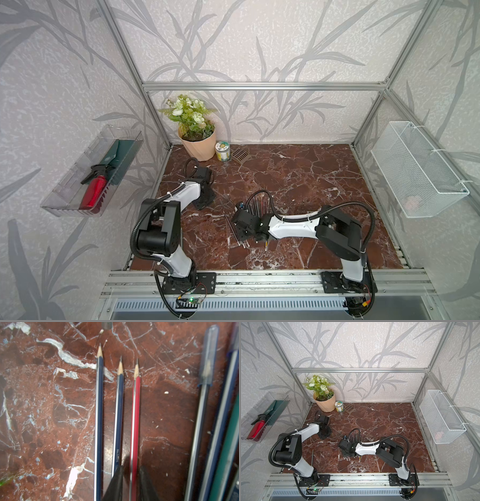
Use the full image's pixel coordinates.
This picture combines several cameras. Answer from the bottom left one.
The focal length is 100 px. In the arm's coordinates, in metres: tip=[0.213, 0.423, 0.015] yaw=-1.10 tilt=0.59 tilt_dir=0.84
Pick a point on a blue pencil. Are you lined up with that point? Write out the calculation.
Blue pencil: pixel (118, 418)
Where the gripper would land: (131, 468)
Gap right in the picture: about -0.013 m
Gap up in the picture: about 0.045 m
Picture right, in the arm's axes = (cos(yaw), sin(yaw)) = (cos(-1.10), sin(-1.10)) = (0.454, -0.891)
Picture up, in the arm's axes = (-sin(yaw), cos(yaw)) = (0.891, 0.454)
Move = gap right * picture right + gap up * picture up = -0.013 * (0.454, -0.891) + 0.045 * (0.891, 0.454) = (0.034, 0.032) m
New position = tip + move = (0.213, 0.423) + (0.034, 0.032) = (0.247, 0.455) m
Distance to move = sqrt(0.034^2 + 0.032^2) = 0.047 m
Lined up (within 0.02 m)? 0.047 >= 0.02, so no
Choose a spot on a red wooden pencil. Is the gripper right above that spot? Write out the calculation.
Red wooden pencil: pixel (136, 414)
Where the gripper would land: (131, 468)
Gap right in the picture: about 0.004 m
Gap up in the picture: about 0.048 m
Picture right, in the arm's axes = (cos(yaw), sin(yaw)) = (cos(-1.10), sin(-1.10)) = (0.454, -0.891)
Picture up, in the arm's axes = (-sin(yaw), cos(yaw)) = (0.891, 0.454)
Move = gap right * picture right + gap up * picture up = 0.004 * (0.454, -0.891) + 0.048 * (0.891, 0.454) = (0.045, 0.018) m
New position = tip + move = (0.213, 0.423) + (0.045, 0.018) = (0.258, 0.441) m
Distance to move = sqrt(0.045^2 + 0.018^2) = 0.048 m
Lined up (within 0.02 m)? 0.048 >= 0.02, so no
